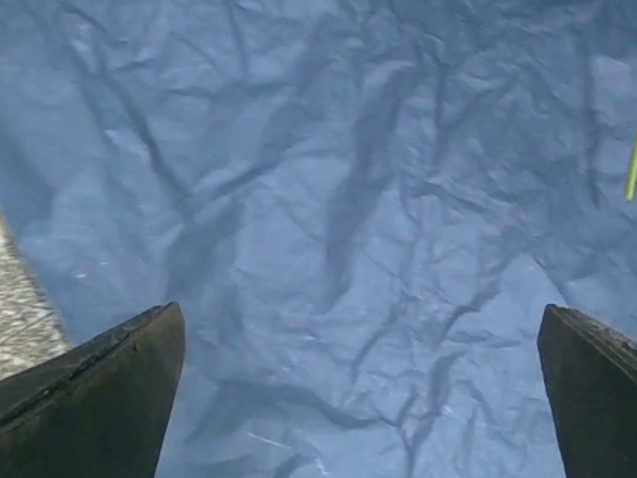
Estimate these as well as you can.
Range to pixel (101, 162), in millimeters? roughly 307 mm
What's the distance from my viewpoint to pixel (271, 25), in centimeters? roughly 34.5 cm
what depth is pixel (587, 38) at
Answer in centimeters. roughly 38.7 cm
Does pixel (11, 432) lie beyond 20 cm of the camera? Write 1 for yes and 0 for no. 0
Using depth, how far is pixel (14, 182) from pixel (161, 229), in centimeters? roughly 6.4 cm
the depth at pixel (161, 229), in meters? roughly 0.312 m
